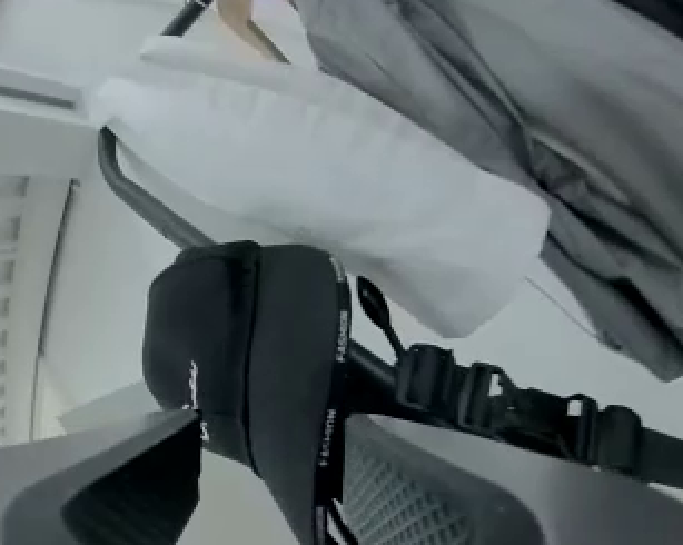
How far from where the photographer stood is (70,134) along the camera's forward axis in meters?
0.927

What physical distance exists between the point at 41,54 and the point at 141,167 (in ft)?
6.172

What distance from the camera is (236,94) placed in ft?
0.811

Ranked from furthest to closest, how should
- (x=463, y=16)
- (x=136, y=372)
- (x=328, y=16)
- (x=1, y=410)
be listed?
1. (x=1, y=410)
2. (x=136, y=372)
3. (x=328, y=16)
4. (x=463, y=16)

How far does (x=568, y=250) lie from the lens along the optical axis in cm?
24.9

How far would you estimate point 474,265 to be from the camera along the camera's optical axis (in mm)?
205

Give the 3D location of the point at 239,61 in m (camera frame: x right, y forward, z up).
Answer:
(-0.084, 0.258, 0.189)

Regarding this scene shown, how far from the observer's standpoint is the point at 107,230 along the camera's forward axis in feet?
3.521

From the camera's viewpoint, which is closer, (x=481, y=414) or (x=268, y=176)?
(x=481, y=414)

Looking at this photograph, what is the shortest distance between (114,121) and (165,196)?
0.126 m

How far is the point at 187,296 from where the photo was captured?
0.583ft

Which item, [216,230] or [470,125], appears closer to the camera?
[470,125]

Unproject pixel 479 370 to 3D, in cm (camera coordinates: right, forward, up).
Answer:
(8.8, 21.1, -6.1)

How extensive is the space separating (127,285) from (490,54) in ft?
4.137

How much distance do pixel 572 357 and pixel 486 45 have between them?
72.3 cm

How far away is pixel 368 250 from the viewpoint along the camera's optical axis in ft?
0.747

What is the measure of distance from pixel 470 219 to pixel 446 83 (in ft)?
0.300

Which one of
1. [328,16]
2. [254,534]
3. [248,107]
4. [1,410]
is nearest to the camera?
[328,16]

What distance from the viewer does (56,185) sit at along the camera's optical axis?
1.063m

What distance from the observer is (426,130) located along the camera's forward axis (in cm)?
23.3

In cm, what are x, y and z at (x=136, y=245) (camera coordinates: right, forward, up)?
(-71.0, 103.3, 9.1)

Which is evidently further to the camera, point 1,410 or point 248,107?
point 1,410

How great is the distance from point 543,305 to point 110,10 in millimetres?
1790
